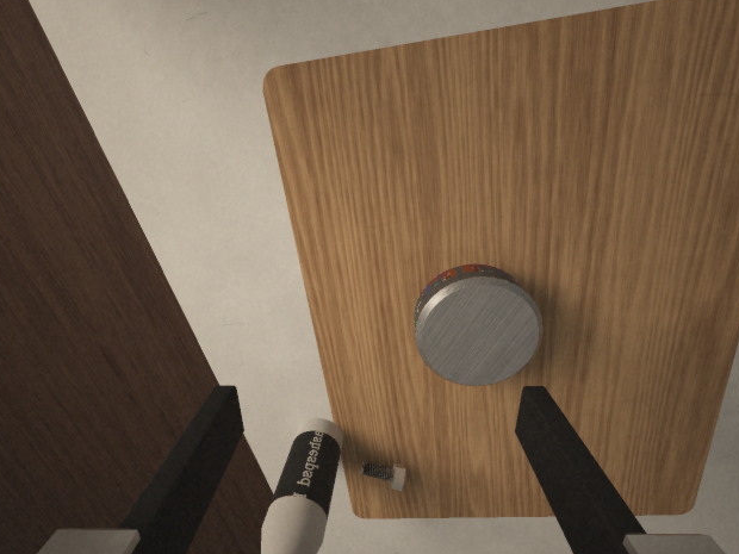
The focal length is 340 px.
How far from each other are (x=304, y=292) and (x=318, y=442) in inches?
5.02

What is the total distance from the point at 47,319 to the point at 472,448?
1401 mm

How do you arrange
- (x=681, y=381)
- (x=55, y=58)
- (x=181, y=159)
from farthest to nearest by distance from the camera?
(x=55, y=58) > (x=681, y=381) > (x=181, y=159)

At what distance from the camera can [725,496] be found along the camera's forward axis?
11.92 inches

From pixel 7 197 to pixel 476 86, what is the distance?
1343mm

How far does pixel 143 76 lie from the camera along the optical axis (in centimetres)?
22.5

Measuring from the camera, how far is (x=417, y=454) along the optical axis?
0.316 meters

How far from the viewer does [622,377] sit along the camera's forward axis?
0.885 feet

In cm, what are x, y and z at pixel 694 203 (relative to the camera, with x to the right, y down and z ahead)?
(21.1, -4.8, 22.2)

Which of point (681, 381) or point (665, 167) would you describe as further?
point (681, 381)

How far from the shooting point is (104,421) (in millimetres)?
1260

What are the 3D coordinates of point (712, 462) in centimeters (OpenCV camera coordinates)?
(29.5, 16.1, 29.1)

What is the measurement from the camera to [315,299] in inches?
10.61

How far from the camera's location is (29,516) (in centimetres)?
149.7

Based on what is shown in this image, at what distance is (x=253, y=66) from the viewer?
21.7 cm

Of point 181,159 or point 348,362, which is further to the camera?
point 348,362

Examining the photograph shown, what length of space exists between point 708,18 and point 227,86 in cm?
28.1
